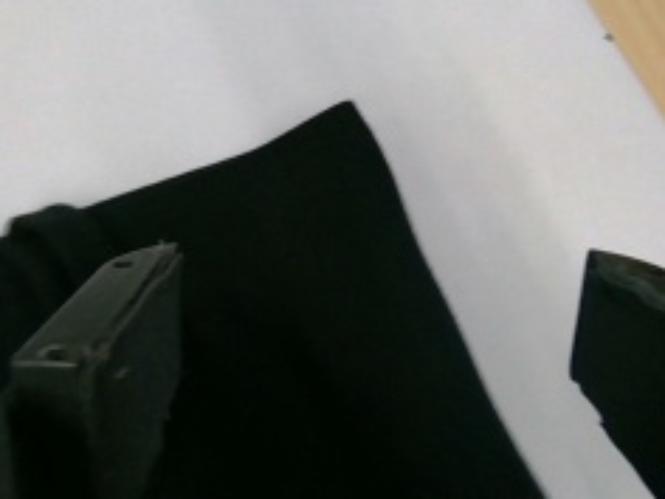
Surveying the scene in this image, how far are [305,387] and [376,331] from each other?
1.03 inches

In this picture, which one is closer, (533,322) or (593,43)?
(533,322)

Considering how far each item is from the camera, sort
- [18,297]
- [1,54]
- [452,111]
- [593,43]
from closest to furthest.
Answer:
[18,297] → [1,54] → [452,111] → [593,43]

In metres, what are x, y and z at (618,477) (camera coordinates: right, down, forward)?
(0.085, 0.068, 0.184)

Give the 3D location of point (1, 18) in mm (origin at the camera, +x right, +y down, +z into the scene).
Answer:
(-100, -70, 181)

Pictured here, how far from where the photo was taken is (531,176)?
0.21 meters

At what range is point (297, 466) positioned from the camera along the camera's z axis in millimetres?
159

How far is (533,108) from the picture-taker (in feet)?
0.72

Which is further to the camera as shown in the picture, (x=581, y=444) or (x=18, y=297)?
(x=581, y=444)

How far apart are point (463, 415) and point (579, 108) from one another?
0.404ft

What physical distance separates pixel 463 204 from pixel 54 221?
123mm

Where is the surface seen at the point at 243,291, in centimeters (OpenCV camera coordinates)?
(-2.5, 1.2, 17.0)

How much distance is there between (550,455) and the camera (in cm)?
18.1

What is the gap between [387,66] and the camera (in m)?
0.21

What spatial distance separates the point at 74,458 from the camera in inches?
2.56

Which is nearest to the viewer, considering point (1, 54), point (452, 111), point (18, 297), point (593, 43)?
point (18, 297)

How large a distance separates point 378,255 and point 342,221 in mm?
15

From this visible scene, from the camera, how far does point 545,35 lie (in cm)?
23.1

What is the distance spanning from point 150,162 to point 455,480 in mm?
123

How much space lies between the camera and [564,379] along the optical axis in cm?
18.9

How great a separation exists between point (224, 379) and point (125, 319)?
90 mm

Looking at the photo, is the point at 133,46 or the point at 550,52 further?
the point at 550,52

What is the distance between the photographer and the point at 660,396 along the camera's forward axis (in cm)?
7.9
